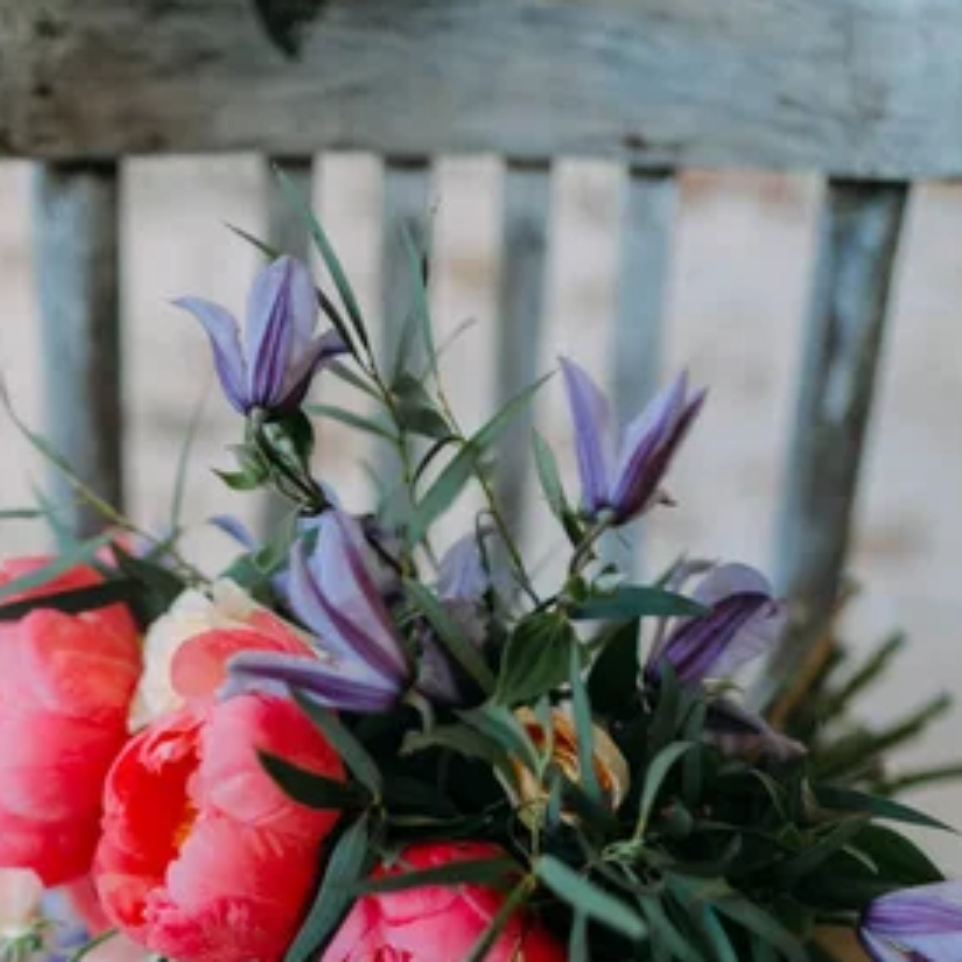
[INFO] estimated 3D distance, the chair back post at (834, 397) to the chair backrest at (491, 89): 0.185 metres
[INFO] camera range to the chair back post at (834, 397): 1.201 metres
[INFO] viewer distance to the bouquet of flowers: 0.832 metres
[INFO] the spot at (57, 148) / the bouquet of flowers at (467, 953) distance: 0.429 metres
